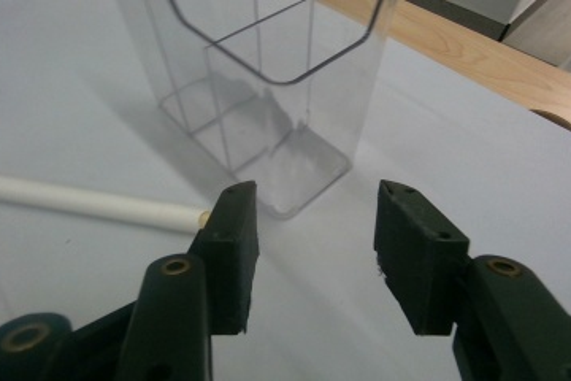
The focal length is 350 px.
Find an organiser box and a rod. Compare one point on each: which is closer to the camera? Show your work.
Organiser box: at (268, 96), depth ≈ 11.6 cm
Rod: at (78, 203), depth ≈ 17.7 cm
Compare the depths: 11.6 < 17.7
Closer to the camera: organiser box
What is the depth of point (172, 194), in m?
0.19
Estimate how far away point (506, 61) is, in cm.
29.5
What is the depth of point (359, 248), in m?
0.17
